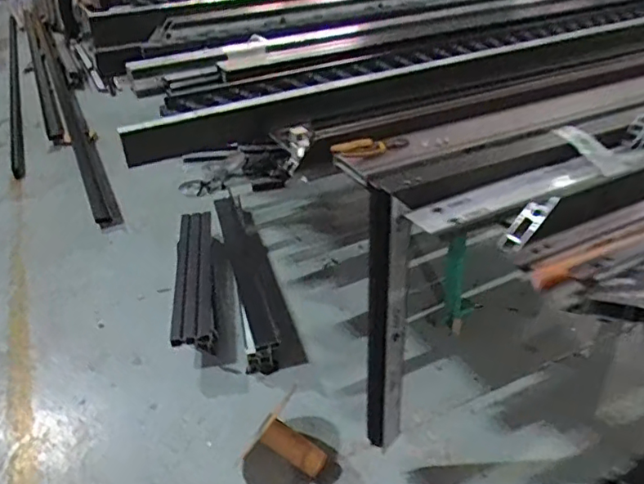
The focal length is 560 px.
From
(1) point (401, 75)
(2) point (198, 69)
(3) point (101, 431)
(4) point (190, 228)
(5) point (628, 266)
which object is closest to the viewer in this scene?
(5) point (628, 266)

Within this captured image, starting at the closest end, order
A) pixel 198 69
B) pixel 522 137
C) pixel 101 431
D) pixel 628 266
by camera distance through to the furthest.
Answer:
pixel 628 266 < pixel 522 137 < pixel 198 69 < pixel 101 431

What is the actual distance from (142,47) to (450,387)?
1.42 m

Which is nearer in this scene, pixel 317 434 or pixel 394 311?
pixel 394 311

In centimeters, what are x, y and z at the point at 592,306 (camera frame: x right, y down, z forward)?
(37.9, 9.1, 78.7)

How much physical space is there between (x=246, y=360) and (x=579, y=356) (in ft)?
3.54

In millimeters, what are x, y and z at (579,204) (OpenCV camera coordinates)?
(426, -61, 931)

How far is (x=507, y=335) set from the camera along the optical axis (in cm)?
197.0

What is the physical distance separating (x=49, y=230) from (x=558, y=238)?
2225 mm

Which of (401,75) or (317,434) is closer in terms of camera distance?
(401,75)

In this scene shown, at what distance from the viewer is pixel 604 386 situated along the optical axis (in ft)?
5.61

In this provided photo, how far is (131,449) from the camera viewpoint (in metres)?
1.60

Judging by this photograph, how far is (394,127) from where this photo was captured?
1253 millimetres

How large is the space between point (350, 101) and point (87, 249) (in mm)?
1503

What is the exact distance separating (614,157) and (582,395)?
871 millimetres

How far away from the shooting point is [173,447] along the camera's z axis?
159.6 cm

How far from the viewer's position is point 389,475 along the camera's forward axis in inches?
60.56

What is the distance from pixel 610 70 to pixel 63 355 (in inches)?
74.47

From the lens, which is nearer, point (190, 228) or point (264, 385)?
point (264, 385)

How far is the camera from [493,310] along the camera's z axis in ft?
6.70

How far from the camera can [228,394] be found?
1808 mm

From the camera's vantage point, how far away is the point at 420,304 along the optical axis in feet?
6.86

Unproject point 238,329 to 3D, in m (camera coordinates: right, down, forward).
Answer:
(-0.288, 0.302, 1.939)
